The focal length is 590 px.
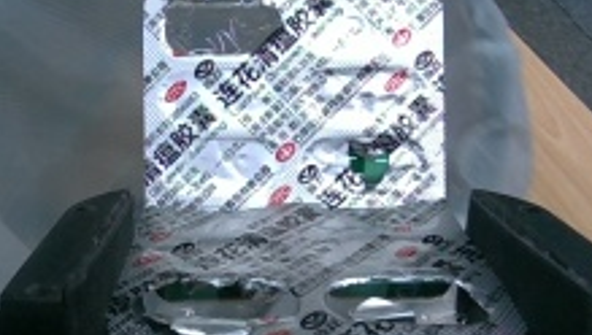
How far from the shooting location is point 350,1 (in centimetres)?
9.5

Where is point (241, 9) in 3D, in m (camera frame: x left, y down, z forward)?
(0.009, -0.025, 0.093)

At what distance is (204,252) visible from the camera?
0.082 metres

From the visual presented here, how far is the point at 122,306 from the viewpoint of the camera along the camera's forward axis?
76 millimetres

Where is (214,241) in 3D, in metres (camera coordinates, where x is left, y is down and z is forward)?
(0.012, 0.011, 0.084)

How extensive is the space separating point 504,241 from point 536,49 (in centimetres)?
142.9

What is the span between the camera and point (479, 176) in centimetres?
15.8

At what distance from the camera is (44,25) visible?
10.72 inches

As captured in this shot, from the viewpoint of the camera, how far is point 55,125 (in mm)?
313

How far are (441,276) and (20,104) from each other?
0.262 m

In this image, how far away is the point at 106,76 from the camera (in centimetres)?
32.0

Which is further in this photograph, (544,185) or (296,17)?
(544,185)

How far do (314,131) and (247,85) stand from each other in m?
0.013

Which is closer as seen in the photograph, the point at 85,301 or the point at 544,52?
the point at 85,301

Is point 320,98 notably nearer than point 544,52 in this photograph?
Yes

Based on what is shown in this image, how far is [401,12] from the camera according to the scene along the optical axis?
96 mm

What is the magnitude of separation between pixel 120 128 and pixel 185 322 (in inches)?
11.81

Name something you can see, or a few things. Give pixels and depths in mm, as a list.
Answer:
- silver foil pill blister pack [298,160]: 94 mm
